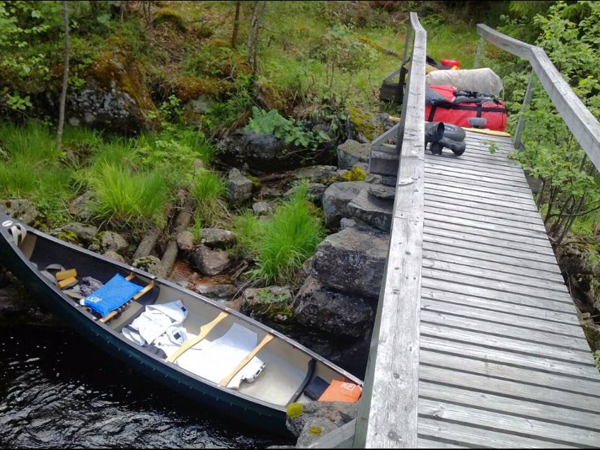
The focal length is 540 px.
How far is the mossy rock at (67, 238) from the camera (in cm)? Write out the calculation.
Edge pixels: (51, 234), (80, 242)
Actual span ≈ 40.2 cm
Span in the image = √((80 − 51)² + (242 − 234)²) = 30 px
Distance = focal length × actual span / span in the image = 540 × 40.2 / 30 = 723.6 cm
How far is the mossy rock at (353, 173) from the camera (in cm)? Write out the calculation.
Edge pixels: (340, 174), (366, 173)
Actual span ≈ 38.5 cm
Span in the image = √((366 − 340)² + (174 − 173)²) = 26 px
Distance = focal length × actual span / span in the image = 540 × 38.5 / 26 = 799.6 cm
